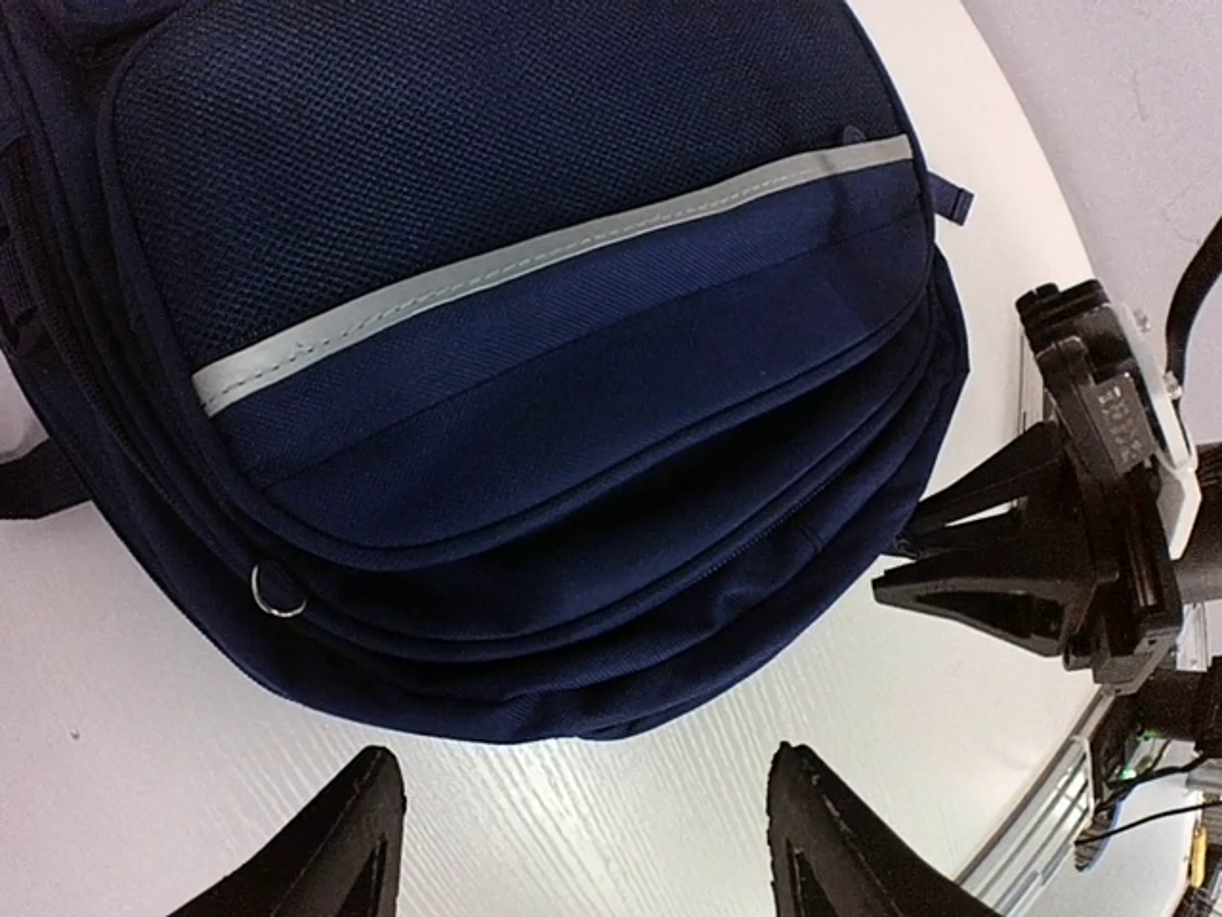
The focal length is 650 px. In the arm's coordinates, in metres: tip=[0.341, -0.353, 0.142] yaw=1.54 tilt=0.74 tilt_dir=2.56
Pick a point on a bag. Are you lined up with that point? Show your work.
Bag: pixel (503, 358)
Going straight down, the gripper lands at: (499, 707)
Error right in the image ≈ -0.005 m
Error up in the image ≈ 0.076 m
Image right, in the arm's axes = (cos(yaw), sin(yaw)) = (cos(1.54), sin(1.54)) = (0.031, 1.000)
Image up, in the arm's axes = (-sin(yaw), cos(yaw)) = (-1.000, 0.031)
Move = error right * image right + error up * image up = -0.005 * (0.031, 1.000) + 0.076 * (-1.000, 0.031) = (-0.076, -0.003) m
New position = tip + move = (0.341, -0.353) + (-0.076, -0.003) = (0.265, -0.356) m
Distance to move = sqrt((-0.076)^2 + (-0.003)^2) = 0.076 m
Lined up (within 0.02 m)? 0.076 >= 0.02, so no
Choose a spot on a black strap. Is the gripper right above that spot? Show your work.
Black strap: pixel (41, 486)
Going straight down, the gripper lands at: (499, 707)
Error right in the image ≈ -0.143 m
Error up in the image ≈ 0.051 m
Image right, in the arm's axes = (cos(yaw), sin(yaw)) = (cos(1.54), sin(1.54)) = (0.031, 1.000)
Image up, in the arm's axes = (-sin(yaw), cos(yaw)) = (-1.000, 0.031)
Move = error right * image right + error up * image up = -0.143 * (0.031, 1.000) + 0.051 * (-1.000, 0.031) = (-0.055, -0.141) m
New position = tip + move = (0.341, -0.353) + (-0.055, -0.141) = (0.286, -0.494) m
Distance to move = sqrt((-0.055)^2 + (-0.141)^2) = 0.151 m
Lined up (within 0.02 m)? 0.151 >= 0.02, so no
